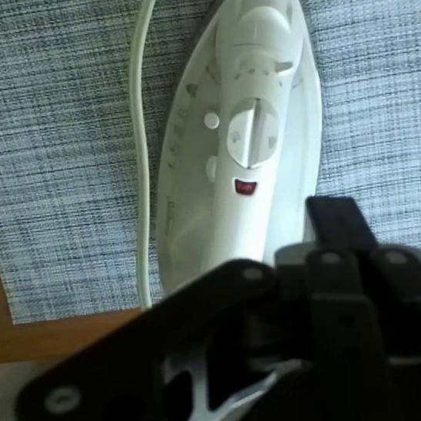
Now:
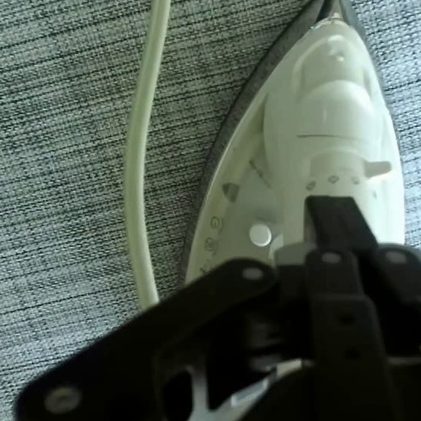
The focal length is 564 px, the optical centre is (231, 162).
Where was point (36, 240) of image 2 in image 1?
[56, 119]
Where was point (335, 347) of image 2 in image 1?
on the gripper
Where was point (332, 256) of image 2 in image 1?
on the gripper
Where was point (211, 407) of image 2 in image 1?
on the gripper
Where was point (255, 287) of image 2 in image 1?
on the gripper
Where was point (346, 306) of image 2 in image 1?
on the gripper
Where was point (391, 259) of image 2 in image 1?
on the gripper
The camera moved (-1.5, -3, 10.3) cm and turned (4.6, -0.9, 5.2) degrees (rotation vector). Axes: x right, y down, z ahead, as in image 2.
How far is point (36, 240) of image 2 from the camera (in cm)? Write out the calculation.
In image 1: (56, 119)
Lens distortion: small
Without the rotation = (56, 119) rotated by (-4.6, 0.9, -5.2) degrees = (65, 180)
Parallax in y = 180 - 240 = -60 px
Pixels from centre = 180 - 162 = 18 px
Depth = (focal length * move down - pixels from centre * move ahead) / parallax = (564 * (-3) - 18 * 10.3) / (-60) = (-1692 - 185.4) / (-60) = -1877.4 / (-60) = 31.3 cm
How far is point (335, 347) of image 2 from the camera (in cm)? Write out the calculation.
In image 1: it moves with the camera, so can't triangulate
Depth by eye ≈ 9.1 cm
